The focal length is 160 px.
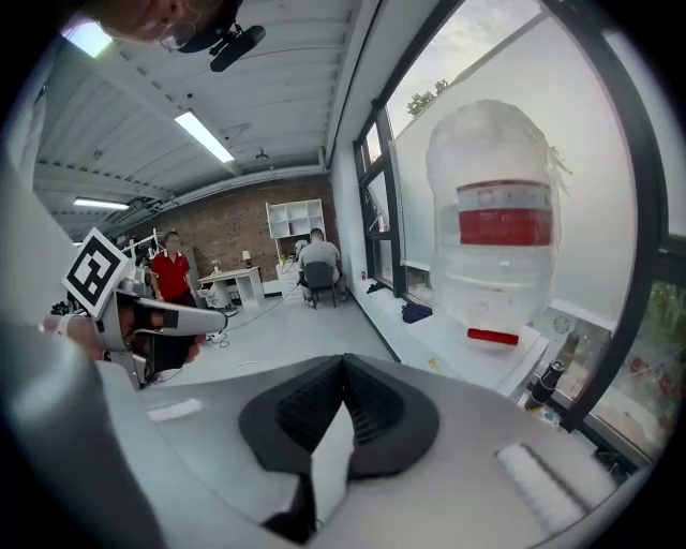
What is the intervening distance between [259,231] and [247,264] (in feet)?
2.50

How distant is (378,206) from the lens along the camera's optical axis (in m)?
2.13

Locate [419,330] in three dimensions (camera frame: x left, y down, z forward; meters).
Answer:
(-0.202, 0.149, 0.387)

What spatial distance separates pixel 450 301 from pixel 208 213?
14.316 feet

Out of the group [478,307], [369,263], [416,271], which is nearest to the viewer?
[478,307]

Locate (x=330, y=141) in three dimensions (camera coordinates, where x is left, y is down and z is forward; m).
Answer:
(0.190, -2.153, 2.183)

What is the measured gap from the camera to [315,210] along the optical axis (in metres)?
3.15

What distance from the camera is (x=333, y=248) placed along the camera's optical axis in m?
2.38

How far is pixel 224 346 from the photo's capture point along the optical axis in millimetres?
1684

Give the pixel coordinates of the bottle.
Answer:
(498,214)

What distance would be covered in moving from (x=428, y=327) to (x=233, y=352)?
2.08 m

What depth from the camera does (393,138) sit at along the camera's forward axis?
52.52 inches

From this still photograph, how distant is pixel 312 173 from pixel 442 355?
3.60m

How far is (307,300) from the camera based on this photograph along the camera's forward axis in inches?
112.60

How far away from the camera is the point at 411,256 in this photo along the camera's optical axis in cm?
152.8

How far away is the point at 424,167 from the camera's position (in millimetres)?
1046

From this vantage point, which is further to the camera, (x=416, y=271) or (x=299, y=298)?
(x=299, y=298)

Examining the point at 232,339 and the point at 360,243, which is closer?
the point at 232,339
